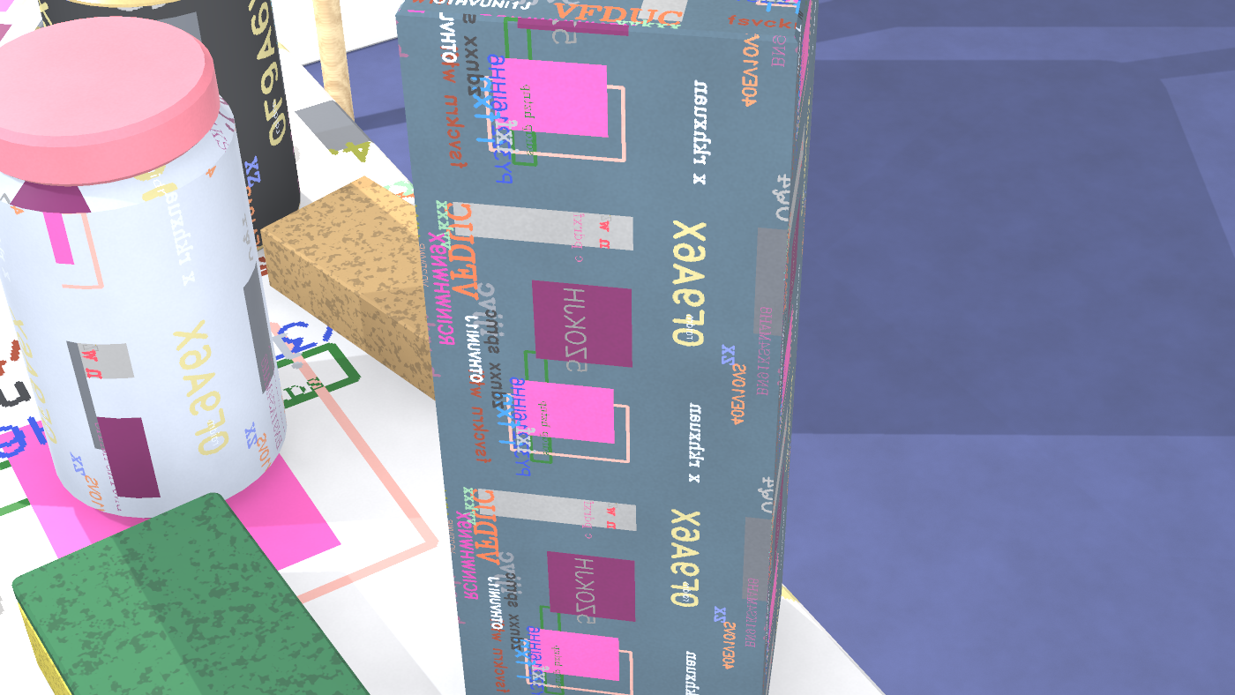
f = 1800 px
From where the camera is, is pixel (416, 56) the more distant one compared to pixel (745, 516)?
(A) Yes
(B) No
=> (B)
Please tell me the depth of the jar at (134, 265) as seen from the camera.
(A) 46.9 cm
(B) 28.3 cm
(C) 10.3 cm
(D) 17.1 cm
=> (A)
How much further from the camera does pixel (911, 272) appear to be than pixel (306, 529)?
(A) 70.2 cm
(B) 124.0 cm
=> (B)
The jar at (134, 265) from pixel (745, 516), distance?
(A) 5.5 cm
(B) 9.9 cm
(C) 3.0 cm
(D) 18.0 cm
=> (D)
Estimate depth: pixel (447, 561).
(A) 23.7 cm
(B) 51.8 cm
(C) 4.9 cm
(D) 10.8 cm
=> (B)
distance from pixel (911, 272) to pixel (677, 13)?
(A) 242.6 cm
(B) 146.7 cm
=> (B)
Relative to the camera, is pixel (677, 13) farther off than pixel (250, 486)?
(A) Yes
(B) No
=> (B)
